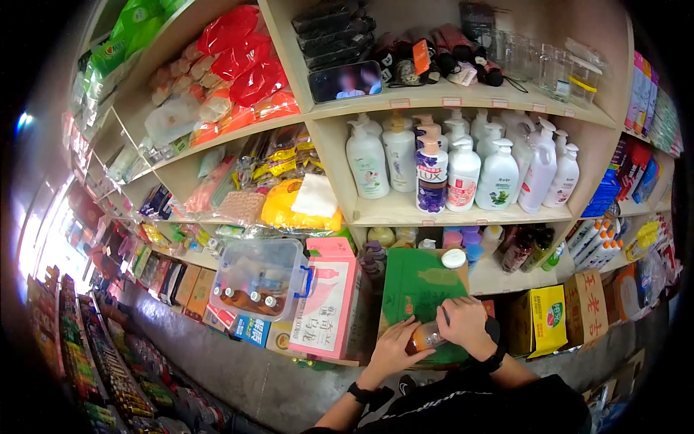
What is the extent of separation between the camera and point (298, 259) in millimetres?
684

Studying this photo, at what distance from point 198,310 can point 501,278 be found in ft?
5.566

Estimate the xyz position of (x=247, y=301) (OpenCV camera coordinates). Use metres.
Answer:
(-0.375, 0.337, 0.696)

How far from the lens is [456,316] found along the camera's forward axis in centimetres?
36.8

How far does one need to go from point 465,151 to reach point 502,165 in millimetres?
116

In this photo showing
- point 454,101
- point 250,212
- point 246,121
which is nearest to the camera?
point 454,101

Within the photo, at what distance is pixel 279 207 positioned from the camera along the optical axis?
71.0 centimetres

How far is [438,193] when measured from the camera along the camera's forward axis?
58.4 cm

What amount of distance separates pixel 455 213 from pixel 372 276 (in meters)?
0.370

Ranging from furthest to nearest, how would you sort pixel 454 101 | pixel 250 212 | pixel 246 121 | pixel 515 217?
1. pixel 250 212
2. pixel 515 217
3. pixel 246 121
4. pixel 454 101

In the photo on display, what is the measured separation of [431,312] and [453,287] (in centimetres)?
8.7

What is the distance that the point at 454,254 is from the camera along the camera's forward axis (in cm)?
51.9

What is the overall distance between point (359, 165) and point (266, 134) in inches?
18.29

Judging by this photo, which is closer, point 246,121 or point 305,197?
point 246,121

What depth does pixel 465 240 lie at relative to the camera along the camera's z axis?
0.739m

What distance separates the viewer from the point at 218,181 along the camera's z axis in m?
0.871

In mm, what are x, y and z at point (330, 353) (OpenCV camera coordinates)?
(-54, 385, 501)

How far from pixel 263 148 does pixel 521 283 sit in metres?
1.276

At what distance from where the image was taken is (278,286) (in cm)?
90.7

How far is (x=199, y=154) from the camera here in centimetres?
81.6

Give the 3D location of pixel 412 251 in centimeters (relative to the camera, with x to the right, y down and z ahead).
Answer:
(16.7, 11.6, 57.6)

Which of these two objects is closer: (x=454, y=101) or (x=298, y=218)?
(x=454, y=101)
